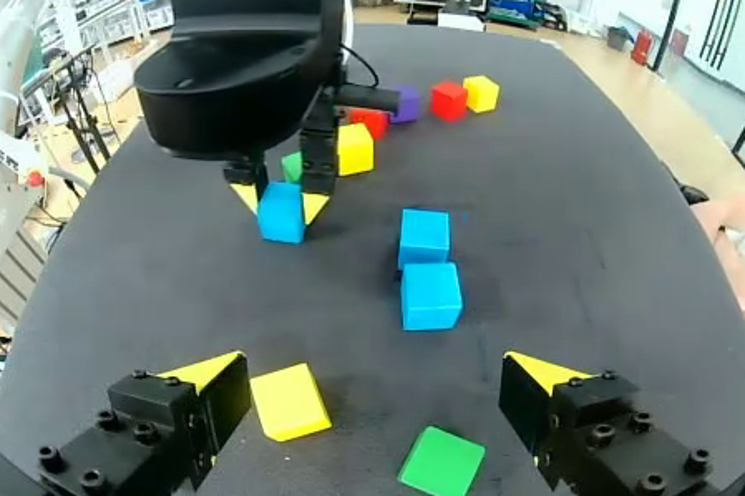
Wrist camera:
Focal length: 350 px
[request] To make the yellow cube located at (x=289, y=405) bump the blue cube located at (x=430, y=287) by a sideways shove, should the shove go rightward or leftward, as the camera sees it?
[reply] Rightward
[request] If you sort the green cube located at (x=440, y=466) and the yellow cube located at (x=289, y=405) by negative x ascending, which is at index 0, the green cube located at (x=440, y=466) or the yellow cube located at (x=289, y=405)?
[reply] The green cube
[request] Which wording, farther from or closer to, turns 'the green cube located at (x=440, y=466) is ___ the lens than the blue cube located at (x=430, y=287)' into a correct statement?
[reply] Closer to
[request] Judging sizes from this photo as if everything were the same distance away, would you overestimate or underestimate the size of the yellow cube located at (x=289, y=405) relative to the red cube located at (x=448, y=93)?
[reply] Overestimate
